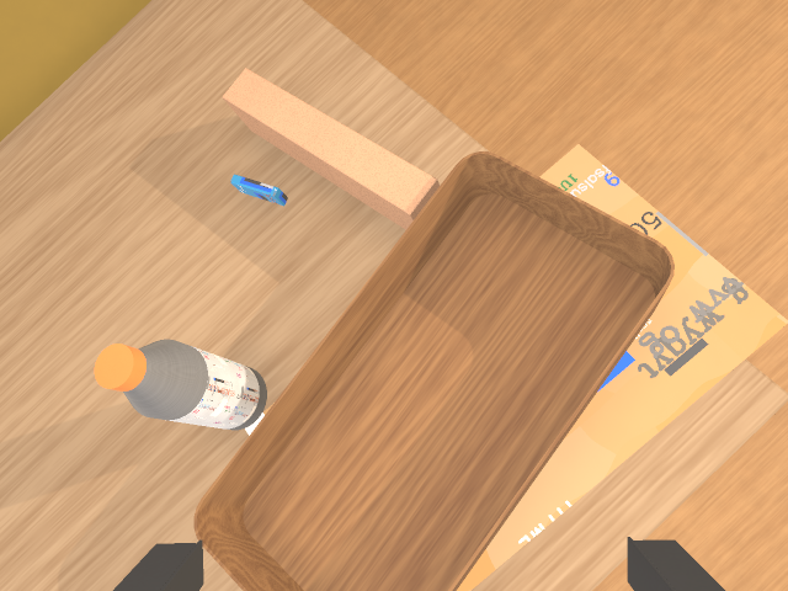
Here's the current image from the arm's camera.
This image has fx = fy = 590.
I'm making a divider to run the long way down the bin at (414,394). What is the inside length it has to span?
approx. 362 mm
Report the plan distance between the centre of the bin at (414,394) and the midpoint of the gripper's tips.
approx. 92 mm
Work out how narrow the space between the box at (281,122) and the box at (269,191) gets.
approx. 37 mm
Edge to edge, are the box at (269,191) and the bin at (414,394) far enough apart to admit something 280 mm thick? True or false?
false
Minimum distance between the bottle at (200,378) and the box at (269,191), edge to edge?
approx. 161 mm
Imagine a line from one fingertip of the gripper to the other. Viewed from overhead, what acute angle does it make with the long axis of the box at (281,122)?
approx. 39°
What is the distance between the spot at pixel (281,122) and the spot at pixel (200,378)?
approx. 246 mm
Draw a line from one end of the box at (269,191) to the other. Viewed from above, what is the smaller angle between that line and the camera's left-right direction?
approx. 24°
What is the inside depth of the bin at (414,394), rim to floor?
approx. 70 mm
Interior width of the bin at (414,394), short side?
approx. 175 mm
